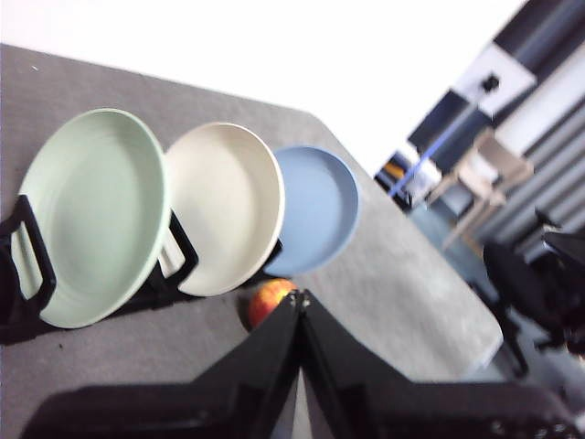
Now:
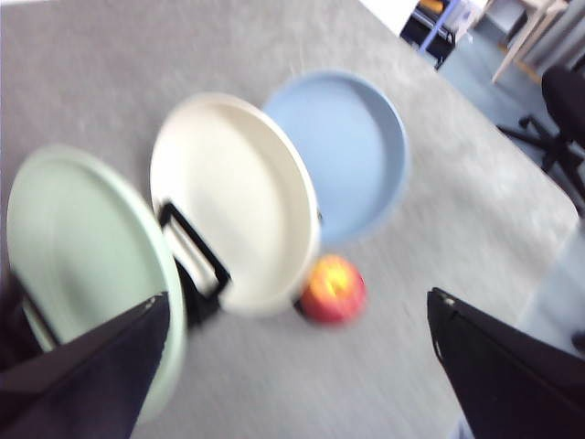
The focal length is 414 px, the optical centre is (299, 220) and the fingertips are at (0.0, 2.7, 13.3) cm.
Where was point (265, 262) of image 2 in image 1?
[228, 257]
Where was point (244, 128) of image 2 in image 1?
[238, 148]
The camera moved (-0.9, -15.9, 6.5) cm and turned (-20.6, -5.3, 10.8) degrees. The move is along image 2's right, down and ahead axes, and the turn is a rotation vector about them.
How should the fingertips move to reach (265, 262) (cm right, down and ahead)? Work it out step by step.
In image 1: (228, 257)
Lens distortion: small
Without the rotation = (228, 257) rotated by (20.6, 5.3, -10.8) degrees = (260, 116)
Disparity in y = 116 - 262 = -146 px
Pixels from centre = 116 - 220 = -104 px
Depth = (focal length · move down - pixels from centre · move ahead) / disparity = (414 · (-15.9) - (-104) · 6.5) / (-146) = (-6582.6 - (-676)) / (-146) = -5906.6 / (-146) = 40.5 cm
Right of the camera = (x - centre x) · depth / focal length = (265 - 299) · 40.5 / 414 = -3.3 cm
Down from the camera = (y - centre y) · depth / focal length = (262 - 220) · 40.5 / 414 = 4.1 cm
From the fingertips = (right, down, depth) - fingertips = (-3.3, 4.1, 40.5) - (0.0, 2.7, 13.3) = (-3.3, 1.4, 27.2) cm
Would closing now pinch that exact spot? no
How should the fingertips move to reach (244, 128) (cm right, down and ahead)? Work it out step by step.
In image 1: (238, 148)
Lens distortion: small
Without the rotation = (238, 148) rotated by (20.6, 5.3, -10.8) degrees = (242, -9)
Disparity in y = -9 - 128 = -137 px
Pixels from centre = -9 - 220 = -229 px
Depth = (focal length · move down - pixels from centre · move ahead) / disparity = (414 · (-15.9) - (-229) · 6.5) / (-137) = (-6582.6 - (-1488.5)) / (-137) = -5094.1 / (-137) = 37.2 cm
Right of the camera = (x - centre x) · depth / focal length = (244 - 299) · 37.2 / 414 = -4.9 cm
Down from the camera = (y - centre y) · depth / focal length = (128 - 220) · 37.2 / 414 = -8.3 cm
From the fingertips = (right, down, depth) - fingertips = (-4.9, -8.3, 37.2) - (0.0, 2.7, 13.3) = (-4.9, -11.0, 23.9) cm
Would closing now pinch that exact spot? no
